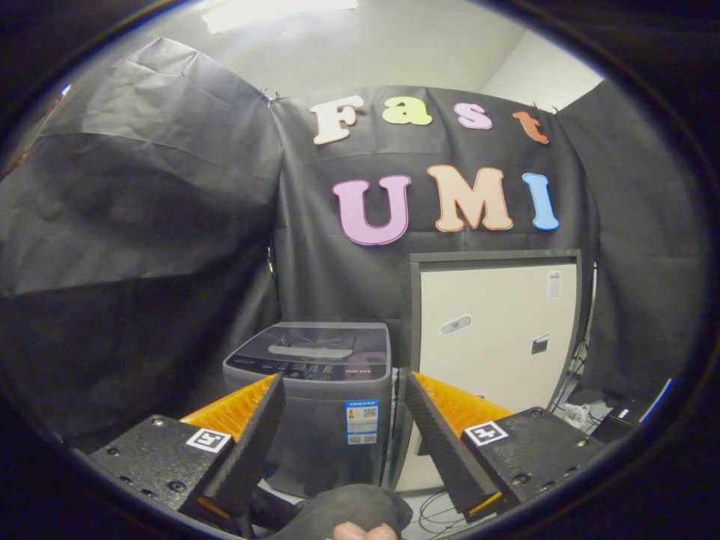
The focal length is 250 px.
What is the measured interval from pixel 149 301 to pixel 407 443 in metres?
0.647

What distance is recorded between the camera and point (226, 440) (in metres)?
0.058

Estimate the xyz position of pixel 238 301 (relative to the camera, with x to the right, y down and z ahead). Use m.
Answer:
(-0.361, 0.104, 0.663)

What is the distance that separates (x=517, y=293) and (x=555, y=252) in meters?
0.120

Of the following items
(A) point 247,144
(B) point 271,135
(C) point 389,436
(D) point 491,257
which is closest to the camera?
(D) point 491,257

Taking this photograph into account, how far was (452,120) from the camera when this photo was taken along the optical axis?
0.847 m

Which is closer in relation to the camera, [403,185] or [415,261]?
[415,261]

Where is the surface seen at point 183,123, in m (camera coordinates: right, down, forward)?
(-0.451, -0.453, 0.401)

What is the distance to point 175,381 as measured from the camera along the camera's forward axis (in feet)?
1.350

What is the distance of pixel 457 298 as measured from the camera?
364 millimetres

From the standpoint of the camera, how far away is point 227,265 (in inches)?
24.52

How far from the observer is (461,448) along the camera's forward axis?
0.062 meters

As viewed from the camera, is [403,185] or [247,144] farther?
[403,185]

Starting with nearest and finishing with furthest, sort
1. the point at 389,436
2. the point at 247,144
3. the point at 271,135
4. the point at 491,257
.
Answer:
the point at 491,257 < the point at 389,436 < the point at 247,144 < the point at 271,135

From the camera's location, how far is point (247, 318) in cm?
68.2

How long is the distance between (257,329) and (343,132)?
3.054 ft

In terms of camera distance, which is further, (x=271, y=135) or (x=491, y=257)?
(x=271, y=135)

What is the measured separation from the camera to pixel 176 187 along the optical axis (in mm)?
426

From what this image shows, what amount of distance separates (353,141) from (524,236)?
0.805m

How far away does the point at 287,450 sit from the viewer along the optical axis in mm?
393

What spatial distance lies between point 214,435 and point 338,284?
84.6 cm

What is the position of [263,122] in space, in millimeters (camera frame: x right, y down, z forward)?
(-386, -709, 790)

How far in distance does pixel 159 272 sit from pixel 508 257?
67.1cm
